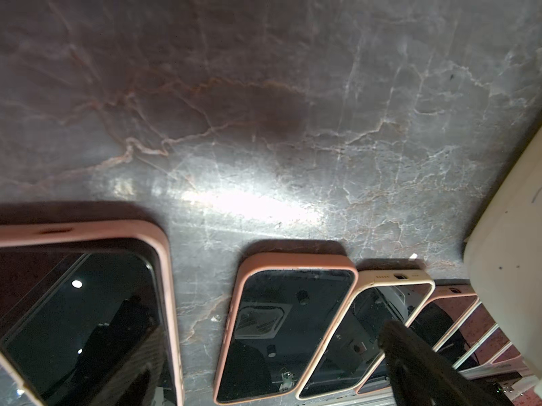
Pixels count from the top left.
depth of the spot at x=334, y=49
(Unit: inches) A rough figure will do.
Relative to the camera, the spot at x=334, y=49 sits at a depth of 3 inches.
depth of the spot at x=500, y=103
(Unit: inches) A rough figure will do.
Relative to the camera, the spot at x=500, y=103 sits at a depth of 4 inches.
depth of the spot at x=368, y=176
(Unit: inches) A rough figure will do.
Relative to the camera, the spot at x=368, y=176 sits at a depth of 5 inches.
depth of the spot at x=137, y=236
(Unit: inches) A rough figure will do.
Relative to the camera, the spot at x=137, y=236 sits at a depth of 4 inches.
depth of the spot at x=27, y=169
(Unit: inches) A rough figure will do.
Relative to the camera, the spot at x=27, y=169 sits at a depth of 3 inches.
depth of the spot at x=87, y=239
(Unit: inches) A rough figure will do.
Relative to the camera, the spot at x=87, y=239 sits at a depth of 4 inches.
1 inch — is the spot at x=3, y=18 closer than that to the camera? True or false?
False.
